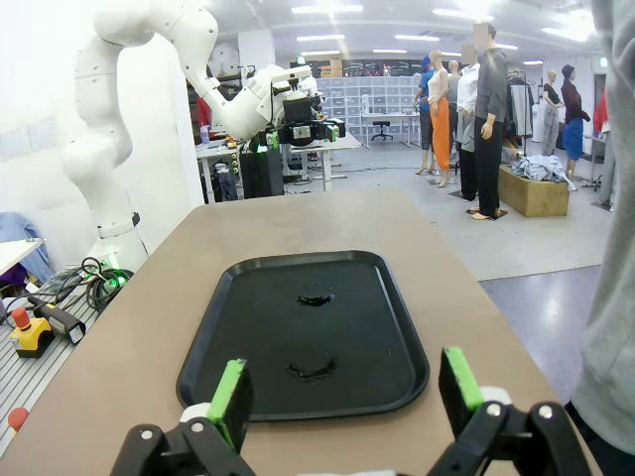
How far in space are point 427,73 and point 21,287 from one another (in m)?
4.71

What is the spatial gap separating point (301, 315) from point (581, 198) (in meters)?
4.45

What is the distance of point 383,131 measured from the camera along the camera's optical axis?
5.86 meters

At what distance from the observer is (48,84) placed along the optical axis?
1511 millimetres

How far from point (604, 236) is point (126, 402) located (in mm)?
3572

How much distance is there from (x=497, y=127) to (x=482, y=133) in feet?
0.73

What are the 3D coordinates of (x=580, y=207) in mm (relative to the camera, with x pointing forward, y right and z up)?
(3150, 2918, 442)

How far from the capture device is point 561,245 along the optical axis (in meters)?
2.42

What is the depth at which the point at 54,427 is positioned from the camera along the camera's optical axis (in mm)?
281

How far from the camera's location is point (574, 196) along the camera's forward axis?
3508mm

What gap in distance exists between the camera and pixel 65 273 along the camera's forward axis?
87.9 centimetres

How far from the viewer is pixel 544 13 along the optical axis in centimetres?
361.4

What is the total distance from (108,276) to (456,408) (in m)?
0.85

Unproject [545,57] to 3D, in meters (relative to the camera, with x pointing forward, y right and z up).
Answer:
(5.031, 4.312, 3.613)

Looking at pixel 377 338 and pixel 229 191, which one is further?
pixel 229 191

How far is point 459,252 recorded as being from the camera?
2426 mm

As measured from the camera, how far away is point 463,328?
40.6 centimetres

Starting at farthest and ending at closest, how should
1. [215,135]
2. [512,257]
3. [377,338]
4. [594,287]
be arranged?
[215,135], [512,257], [594,287], [377,338]

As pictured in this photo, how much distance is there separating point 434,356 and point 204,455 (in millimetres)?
342

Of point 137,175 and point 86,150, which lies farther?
point 137,175

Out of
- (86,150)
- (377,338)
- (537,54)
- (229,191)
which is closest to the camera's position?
(377,338)

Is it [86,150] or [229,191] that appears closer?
[86,150]

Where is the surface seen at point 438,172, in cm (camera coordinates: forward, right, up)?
(442.5, 159.0, 99.7)
